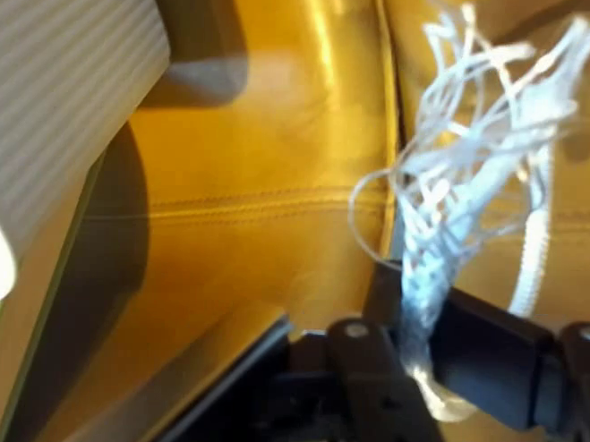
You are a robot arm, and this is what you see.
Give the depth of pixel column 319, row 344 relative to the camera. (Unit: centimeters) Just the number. 13.1
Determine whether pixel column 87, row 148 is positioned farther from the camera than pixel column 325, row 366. yes
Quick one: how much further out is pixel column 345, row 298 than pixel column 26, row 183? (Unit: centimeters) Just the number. 6.2
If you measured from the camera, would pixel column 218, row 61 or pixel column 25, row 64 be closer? pixel column 25, row 64
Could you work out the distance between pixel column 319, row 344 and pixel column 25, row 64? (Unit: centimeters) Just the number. 14.1
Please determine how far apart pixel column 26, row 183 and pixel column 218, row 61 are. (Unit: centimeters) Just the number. 13.1
